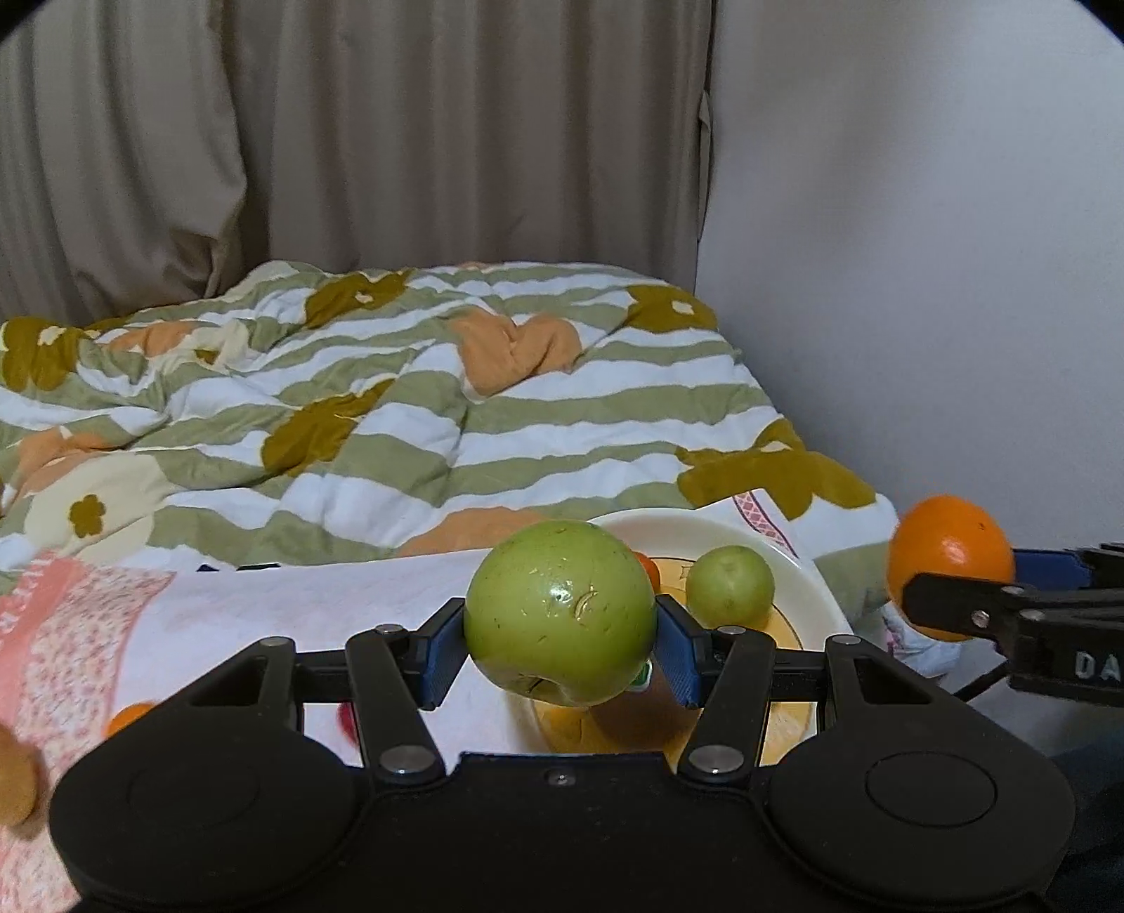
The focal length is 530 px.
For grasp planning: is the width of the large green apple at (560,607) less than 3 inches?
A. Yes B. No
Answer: A.
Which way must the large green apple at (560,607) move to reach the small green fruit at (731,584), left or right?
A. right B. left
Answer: A.
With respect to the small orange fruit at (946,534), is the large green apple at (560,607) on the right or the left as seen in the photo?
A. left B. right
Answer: A.
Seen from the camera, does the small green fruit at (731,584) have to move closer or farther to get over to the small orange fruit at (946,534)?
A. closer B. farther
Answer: A.
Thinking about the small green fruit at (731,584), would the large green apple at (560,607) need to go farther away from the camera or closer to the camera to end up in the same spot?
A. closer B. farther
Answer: B.
